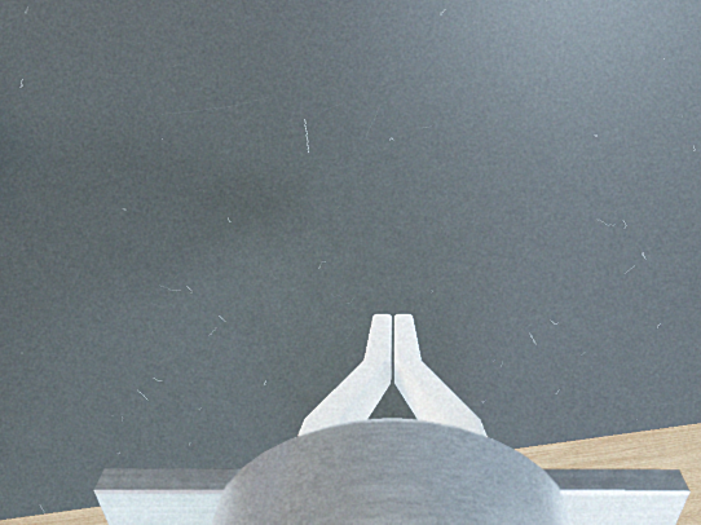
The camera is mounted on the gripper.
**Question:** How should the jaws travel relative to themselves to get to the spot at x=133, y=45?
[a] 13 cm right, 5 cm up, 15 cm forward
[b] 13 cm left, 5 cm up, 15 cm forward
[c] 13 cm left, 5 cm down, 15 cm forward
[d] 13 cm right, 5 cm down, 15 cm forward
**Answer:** [b]

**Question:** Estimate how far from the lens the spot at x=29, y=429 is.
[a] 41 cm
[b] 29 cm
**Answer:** [a]

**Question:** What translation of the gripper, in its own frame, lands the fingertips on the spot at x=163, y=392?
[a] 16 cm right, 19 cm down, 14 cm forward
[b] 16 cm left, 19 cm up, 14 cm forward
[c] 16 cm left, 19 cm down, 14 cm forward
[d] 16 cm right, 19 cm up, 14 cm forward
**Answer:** [c]

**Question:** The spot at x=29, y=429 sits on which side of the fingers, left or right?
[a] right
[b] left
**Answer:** [b]

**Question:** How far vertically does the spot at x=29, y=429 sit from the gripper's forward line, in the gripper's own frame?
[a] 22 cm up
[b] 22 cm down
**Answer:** [b]

